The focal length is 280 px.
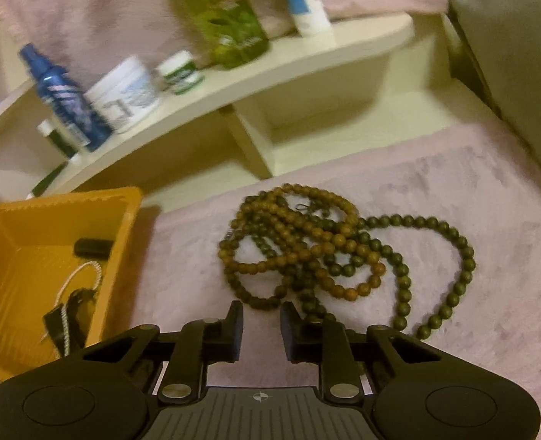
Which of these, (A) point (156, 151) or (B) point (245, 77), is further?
(A) point (156, 151)

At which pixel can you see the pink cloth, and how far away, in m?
(471, 189), 0.177 m

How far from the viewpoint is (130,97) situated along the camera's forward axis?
9.18 inches

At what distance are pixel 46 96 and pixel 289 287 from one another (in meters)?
0.31

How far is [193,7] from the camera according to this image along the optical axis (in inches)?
7.17

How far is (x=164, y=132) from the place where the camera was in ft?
0.76

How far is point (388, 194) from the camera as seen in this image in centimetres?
20.8

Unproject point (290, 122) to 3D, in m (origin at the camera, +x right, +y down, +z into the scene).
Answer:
(0.025, -0.118, 0.334)

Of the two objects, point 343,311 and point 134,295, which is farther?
point 134,295

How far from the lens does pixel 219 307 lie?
207 mm

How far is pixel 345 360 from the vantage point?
2.59 inches

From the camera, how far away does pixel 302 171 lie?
0.26m

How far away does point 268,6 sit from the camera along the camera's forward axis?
8.55 inches

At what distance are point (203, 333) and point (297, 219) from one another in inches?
5.44

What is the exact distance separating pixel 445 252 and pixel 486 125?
0.15 metres

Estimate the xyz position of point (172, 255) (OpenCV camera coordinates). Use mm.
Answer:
(-95, 34, 266)

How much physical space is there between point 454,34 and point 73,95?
0.43 metres

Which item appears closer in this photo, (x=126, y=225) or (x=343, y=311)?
(x=343, y=311)
